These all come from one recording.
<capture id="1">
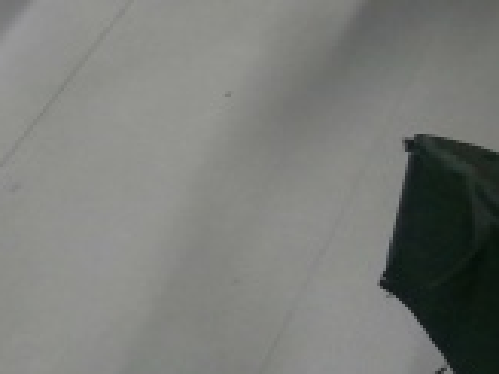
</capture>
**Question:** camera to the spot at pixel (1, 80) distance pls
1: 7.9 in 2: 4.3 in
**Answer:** 1

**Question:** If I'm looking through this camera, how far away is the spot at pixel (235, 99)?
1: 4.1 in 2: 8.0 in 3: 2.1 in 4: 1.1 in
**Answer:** 2

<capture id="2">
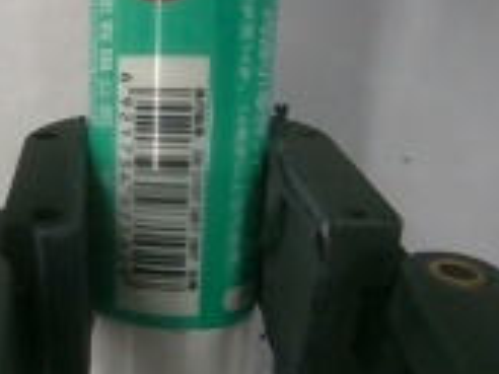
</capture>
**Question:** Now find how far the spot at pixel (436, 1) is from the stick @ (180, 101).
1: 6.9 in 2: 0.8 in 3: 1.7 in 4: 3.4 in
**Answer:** 4

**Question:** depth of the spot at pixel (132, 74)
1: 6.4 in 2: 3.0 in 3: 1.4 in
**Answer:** 2

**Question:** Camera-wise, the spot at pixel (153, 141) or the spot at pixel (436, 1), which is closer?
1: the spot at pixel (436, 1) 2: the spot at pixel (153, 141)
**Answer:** 2

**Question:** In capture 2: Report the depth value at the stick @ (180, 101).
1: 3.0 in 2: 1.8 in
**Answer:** 1

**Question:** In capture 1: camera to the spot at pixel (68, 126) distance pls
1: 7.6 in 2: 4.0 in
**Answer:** 1

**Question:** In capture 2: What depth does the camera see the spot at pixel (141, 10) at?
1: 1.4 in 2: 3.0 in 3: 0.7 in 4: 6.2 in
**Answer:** 2

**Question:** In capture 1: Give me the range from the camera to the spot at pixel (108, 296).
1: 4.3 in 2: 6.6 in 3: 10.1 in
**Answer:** 2

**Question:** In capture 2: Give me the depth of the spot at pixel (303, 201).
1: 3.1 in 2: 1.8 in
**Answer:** 1

